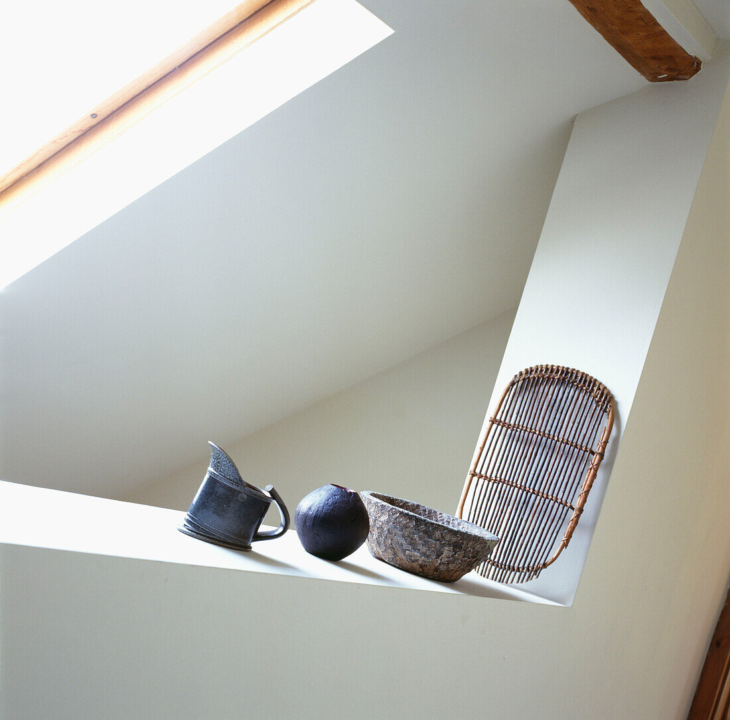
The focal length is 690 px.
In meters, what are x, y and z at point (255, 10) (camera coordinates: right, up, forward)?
(-0.28, 0.88, 1.76)

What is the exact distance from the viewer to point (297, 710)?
40.8 inches

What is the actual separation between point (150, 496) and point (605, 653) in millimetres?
2296

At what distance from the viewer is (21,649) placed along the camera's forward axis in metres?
0.73

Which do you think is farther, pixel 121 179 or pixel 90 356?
pixel 90 356

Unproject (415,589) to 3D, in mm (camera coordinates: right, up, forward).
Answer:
(90, -406, 1228)

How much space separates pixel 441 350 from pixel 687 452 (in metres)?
1.73

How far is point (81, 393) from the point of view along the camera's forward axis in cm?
250

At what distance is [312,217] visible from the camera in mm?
2244

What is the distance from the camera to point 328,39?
181 centimetres

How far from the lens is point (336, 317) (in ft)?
9.23

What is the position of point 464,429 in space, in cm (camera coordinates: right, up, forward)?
(51, -36, 355)

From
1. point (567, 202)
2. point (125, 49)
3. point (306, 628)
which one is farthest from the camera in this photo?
point (567, 202)

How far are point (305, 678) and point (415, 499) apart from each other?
2.56m

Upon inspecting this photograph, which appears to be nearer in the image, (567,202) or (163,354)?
(567,202)

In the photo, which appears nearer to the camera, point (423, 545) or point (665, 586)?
point (423, 545)

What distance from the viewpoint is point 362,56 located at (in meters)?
1.80

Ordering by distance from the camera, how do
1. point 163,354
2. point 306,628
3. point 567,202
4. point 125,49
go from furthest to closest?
point 163,354 → point 567,202 → point 125,49 → point 306,628

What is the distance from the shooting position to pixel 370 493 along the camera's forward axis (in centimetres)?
153

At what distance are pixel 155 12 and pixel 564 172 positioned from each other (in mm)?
1225

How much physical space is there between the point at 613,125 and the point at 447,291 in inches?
45.4

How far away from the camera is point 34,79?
5.44 feet

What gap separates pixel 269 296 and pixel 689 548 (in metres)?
1.63
